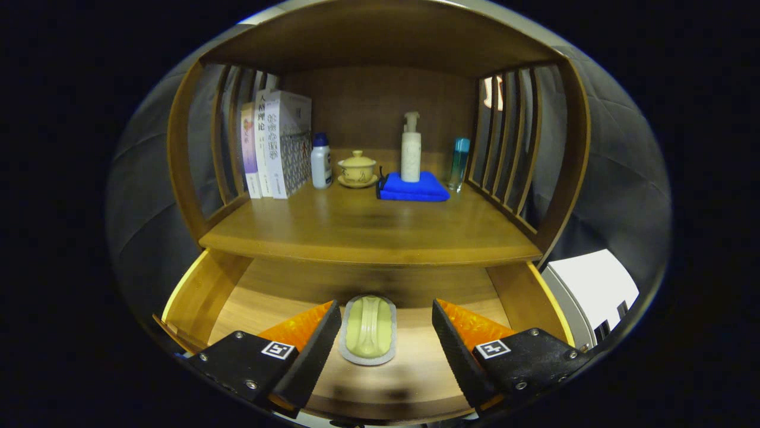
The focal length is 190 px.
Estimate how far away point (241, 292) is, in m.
0.258
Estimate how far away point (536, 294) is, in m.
0.188
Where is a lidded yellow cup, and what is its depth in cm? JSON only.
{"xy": [357, 168], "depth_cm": 37.1}
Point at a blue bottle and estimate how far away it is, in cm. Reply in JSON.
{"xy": [459, 161], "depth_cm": 39.5}
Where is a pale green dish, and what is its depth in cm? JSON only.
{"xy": [368, 330], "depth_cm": 20.0}
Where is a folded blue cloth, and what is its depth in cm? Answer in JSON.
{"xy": [414, 187], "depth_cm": 37.3}
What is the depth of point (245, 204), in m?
0.324
